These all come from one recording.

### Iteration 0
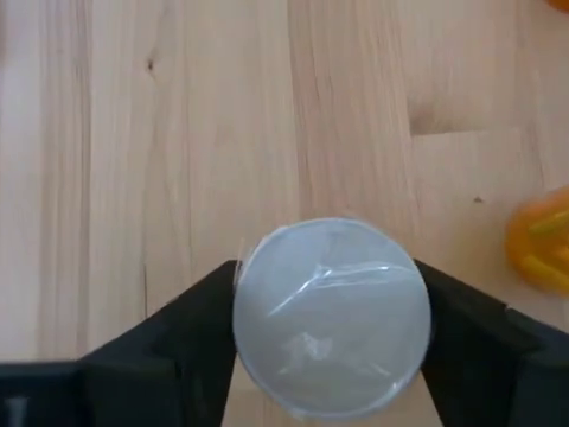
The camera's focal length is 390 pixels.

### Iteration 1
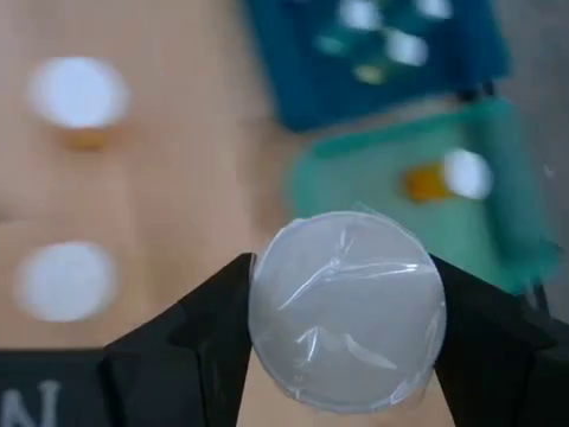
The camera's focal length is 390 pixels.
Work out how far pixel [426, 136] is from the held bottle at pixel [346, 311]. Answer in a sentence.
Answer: A straight line from pixel [426, 136] to the held bottle at pixel [346, 311] would be 39.4 cm long.
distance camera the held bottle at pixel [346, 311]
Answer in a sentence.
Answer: In camera coordinates, the held bottle at pixel [346, 311] has a depth of 8.4 cm.
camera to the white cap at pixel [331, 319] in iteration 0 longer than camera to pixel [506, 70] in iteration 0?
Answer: no
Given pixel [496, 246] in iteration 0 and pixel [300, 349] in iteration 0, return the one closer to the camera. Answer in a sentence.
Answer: Comparing how far pixel [496, 246] in iteration 0 and pixel [300, 349] in iteration 0 are from the camera, the nearer is pixel [300, 349] in iteration 0.
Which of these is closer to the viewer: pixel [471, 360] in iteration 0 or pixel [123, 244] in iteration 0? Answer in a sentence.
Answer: Measured from the camera, the closer of pixel [471, 360] in iteration 0 and pixel [123, 244] in iteration 0 is pixel [471, 360] in iteration 0.
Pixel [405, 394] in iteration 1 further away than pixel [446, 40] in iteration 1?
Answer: no
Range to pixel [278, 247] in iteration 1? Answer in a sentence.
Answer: The z-distance from the camera to pixel [278, 247] in iteration 1 is 9.0 cm.
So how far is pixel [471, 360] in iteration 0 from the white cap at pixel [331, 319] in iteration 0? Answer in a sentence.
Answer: From pixel [471, 360] in iteration 0 to the white cap at pixel [331, 319] in iteration 0 it is 2.8 cm.
